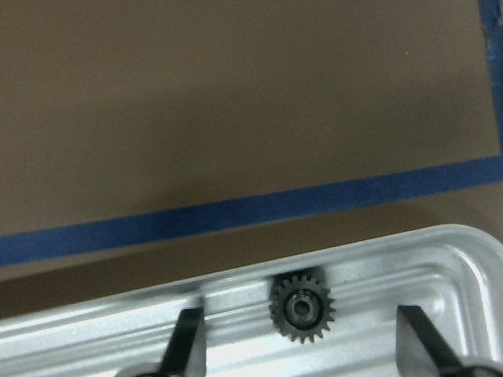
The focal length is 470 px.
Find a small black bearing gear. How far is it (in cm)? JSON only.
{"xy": [301, 308], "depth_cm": 15.5}
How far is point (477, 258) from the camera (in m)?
0.17
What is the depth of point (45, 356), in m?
0.15
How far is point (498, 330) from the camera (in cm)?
16.8
